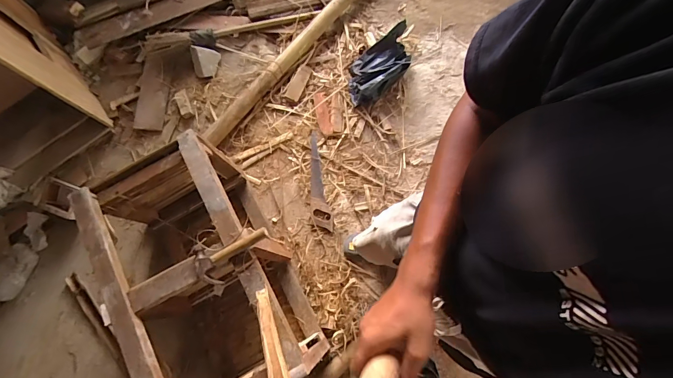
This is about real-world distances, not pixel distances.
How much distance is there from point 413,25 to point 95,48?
1.42 metres

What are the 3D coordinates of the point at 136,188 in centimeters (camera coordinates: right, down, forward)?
(-60.8, -0.2, 108.9)

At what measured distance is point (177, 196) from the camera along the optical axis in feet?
4.36

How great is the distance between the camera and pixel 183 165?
109.4cm

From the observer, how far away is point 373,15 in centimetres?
172.0

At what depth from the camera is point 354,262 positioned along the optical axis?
136.4cm

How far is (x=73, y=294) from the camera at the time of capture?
1411 mm

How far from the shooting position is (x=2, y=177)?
148.8 centimetres

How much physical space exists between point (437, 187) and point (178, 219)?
1209mm

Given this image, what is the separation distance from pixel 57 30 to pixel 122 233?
1.01 m

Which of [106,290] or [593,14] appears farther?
[106,290]

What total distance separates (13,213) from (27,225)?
7.5 cm

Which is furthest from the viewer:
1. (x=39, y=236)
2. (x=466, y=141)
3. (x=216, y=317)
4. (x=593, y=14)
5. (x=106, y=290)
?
(x=39, y=236)

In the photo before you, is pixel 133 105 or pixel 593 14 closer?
pixel 593 14

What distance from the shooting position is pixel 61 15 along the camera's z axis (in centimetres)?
161.6

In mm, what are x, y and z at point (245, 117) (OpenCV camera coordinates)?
(-388, -304, 1521)

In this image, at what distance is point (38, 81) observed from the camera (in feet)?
4.07

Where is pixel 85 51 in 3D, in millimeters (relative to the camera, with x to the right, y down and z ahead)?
(-1105, -607, 1573)

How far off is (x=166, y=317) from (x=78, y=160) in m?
0.82

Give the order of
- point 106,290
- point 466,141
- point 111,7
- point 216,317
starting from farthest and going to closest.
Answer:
point 111,7 > point 216,317 > point 106,290 > point 466,141

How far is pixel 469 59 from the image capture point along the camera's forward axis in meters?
0.35

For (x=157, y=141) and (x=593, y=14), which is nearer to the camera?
(x=593, y=14)

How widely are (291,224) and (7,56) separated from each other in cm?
108.3
